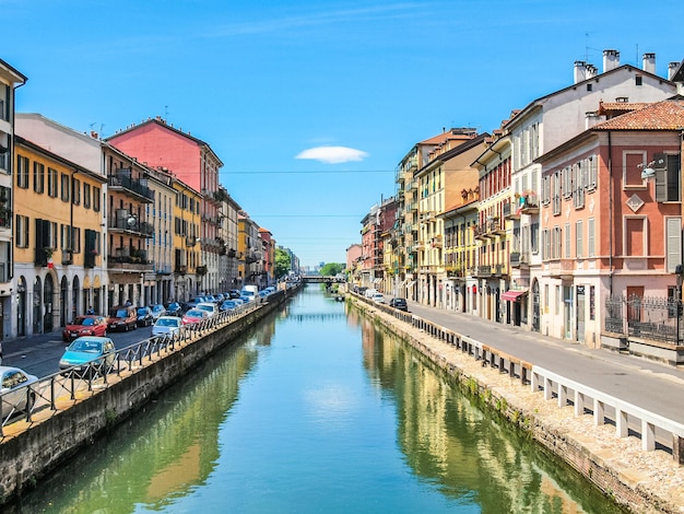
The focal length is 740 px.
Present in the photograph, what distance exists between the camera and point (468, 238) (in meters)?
63.0

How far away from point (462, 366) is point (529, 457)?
1103 cm

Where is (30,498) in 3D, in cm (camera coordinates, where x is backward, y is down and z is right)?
(-1425, 465, -602)

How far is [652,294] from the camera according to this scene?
32.0 m

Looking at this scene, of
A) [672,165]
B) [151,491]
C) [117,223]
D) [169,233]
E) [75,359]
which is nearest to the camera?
[151,491]

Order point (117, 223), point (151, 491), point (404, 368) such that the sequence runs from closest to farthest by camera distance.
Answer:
point (151, 491)
point (404, 368)
point (117, 223)

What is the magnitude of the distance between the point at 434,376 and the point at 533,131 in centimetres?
1676

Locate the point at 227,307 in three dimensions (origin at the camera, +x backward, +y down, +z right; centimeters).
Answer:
(-6306, 434, -974)

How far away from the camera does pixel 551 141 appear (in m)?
40.0

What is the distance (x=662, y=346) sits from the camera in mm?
27172

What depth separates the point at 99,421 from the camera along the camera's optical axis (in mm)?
19219

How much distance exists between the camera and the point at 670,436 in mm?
14953

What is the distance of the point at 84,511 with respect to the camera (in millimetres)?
14461

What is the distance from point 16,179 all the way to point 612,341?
28.5 meters

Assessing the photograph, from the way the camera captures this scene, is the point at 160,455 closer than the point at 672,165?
Yes

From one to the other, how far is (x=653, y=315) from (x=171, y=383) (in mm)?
19158

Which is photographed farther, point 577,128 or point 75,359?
point 577,128

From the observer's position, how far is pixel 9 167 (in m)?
34.1

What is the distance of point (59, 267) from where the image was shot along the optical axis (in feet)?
136

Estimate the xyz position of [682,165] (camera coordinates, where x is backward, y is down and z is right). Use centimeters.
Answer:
(-3066, -378, 1412)

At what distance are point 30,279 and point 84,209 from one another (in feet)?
32.1

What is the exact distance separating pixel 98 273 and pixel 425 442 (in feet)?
113

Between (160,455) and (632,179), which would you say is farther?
(632,179)
